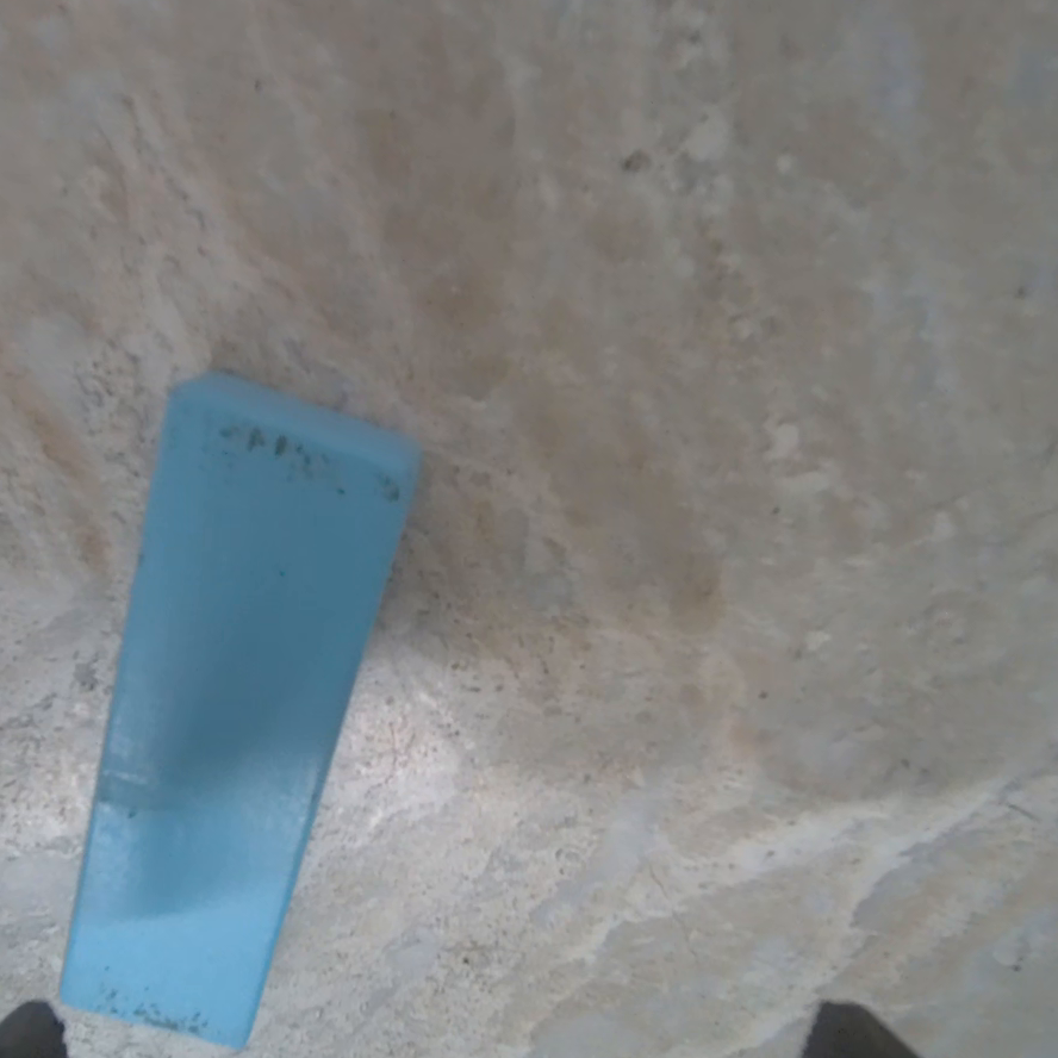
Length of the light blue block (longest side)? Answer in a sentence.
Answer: Taking its longest dimension, the light blue block measures about 0.087 m.
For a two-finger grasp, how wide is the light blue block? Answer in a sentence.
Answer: A grasp on the light blue block requires a jaw opening of about 0.028 m.
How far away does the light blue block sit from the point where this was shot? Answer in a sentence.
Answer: Judging by eye, the light blue block is 0.101 m from the camera.
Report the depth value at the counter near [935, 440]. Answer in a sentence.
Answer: The distance from the camera to the counter is 0.101 m.
